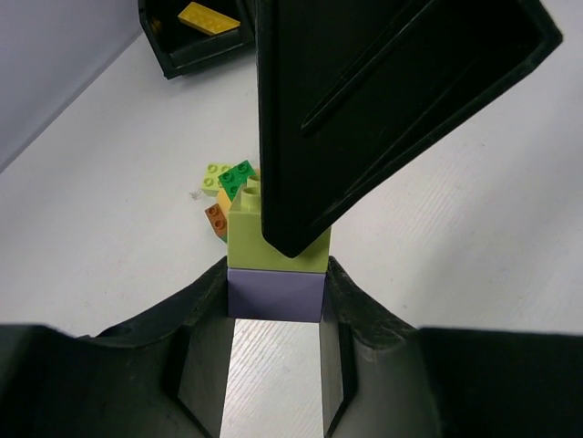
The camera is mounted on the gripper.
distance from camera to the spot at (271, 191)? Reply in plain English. The camera is 0.094 m from the spot at (271, 191).
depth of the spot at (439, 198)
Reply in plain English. It's about 0.344 m away.
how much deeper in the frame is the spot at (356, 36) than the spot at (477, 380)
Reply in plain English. 0.045 m, approximately.
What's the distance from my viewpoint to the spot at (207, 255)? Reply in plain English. Depth: 0.370 m.
